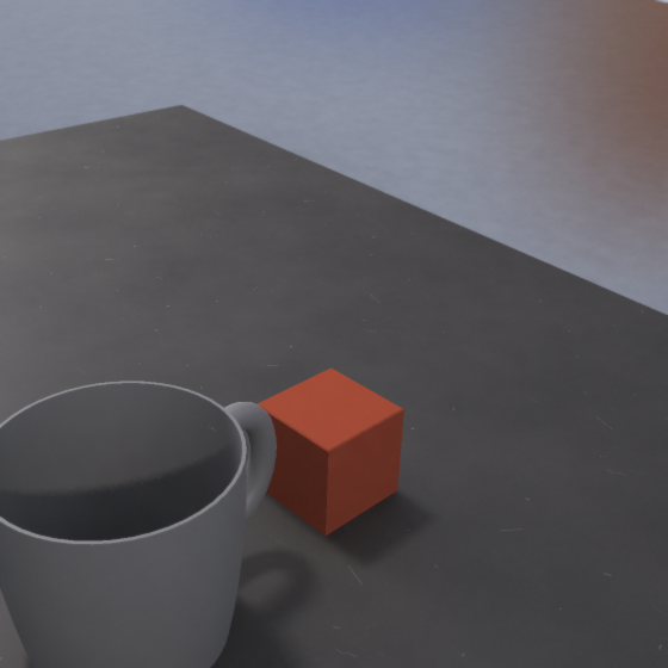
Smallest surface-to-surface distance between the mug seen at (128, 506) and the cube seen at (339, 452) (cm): 1.2
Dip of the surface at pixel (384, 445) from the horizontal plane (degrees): 90
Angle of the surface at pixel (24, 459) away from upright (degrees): 2
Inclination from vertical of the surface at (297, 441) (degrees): 0
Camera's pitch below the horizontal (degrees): 30
